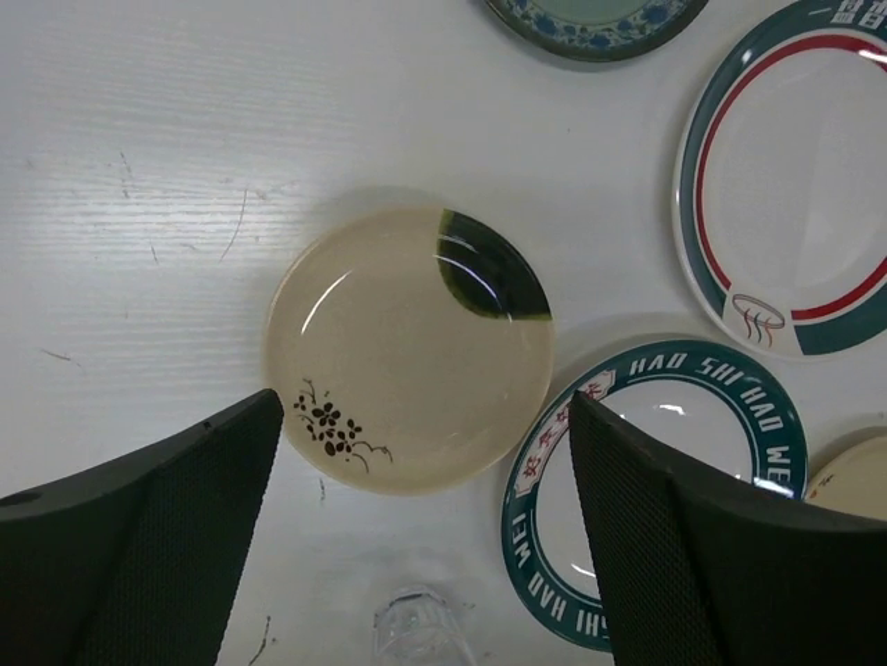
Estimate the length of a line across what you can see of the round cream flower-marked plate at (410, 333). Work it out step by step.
True size ≈ 14.9 cm
Opposite edges: (367, 218), (455, 484)
Size in pixels = √((455 - 367)² + (484 - 218)²) = 280 px
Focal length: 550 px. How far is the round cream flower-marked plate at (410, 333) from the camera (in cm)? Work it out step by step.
Distance = focal length × true size / size in pixels = 550 × 14.9 / 280 = 29.3 cm
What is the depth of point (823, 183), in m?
0.317
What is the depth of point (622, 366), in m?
0.301
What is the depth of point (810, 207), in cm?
31.8
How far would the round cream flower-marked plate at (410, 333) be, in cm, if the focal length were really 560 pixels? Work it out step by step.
Distance = focal length × true size / size in pixels = 560 × 14.9 / 280 = 29.8 cm
